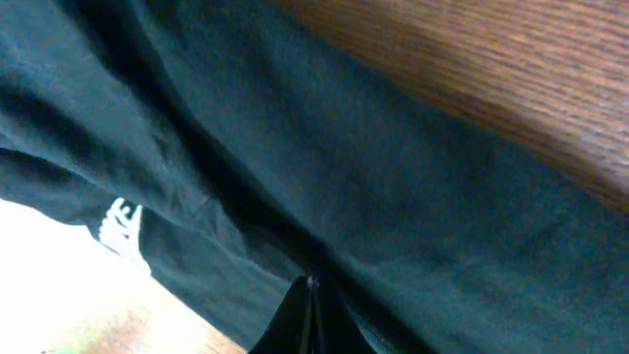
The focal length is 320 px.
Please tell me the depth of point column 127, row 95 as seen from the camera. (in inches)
Around 3.9 in.

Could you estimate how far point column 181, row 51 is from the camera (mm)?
It's roughly 92 mm from the lens.

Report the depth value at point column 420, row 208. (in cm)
About 8.8 cm from the camera.

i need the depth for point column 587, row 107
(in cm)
Roughly 7.7 cm.

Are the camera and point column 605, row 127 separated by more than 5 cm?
Yes

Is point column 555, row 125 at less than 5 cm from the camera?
No

